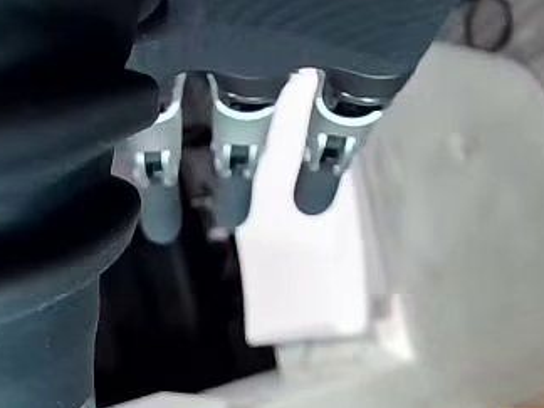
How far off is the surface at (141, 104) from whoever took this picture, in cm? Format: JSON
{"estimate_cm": 6.0}

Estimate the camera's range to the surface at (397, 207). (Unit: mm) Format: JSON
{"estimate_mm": 598}

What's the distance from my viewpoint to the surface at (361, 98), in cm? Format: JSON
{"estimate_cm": 13.3}

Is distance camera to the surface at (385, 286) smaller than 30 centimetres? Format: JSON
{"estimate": false}

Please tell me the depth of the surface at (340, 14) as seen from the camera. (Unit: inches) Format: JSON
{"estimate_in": 3.2}

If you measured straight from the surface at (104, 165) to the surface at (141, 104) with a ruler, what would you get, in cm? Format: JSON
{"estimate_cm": 1.0}

